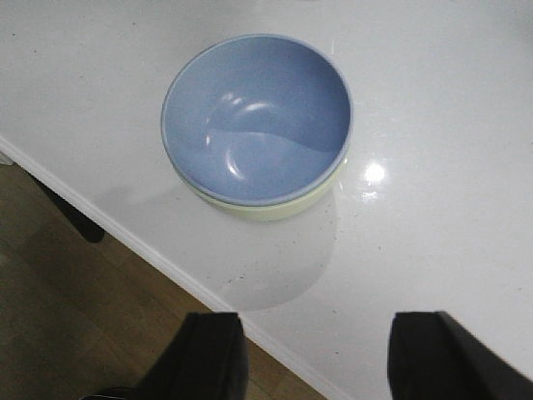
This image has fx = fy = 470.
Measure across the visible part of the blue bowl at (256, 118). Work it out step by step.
Physical size: about 13.4 cm
Edge pixels: (162, 120), (350, 120)
Size in pixels = 350 - 162 = 188 px
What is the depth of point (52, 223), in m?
1.250
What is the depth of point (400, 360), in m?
0.100
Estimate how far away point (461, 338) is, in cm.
9.6
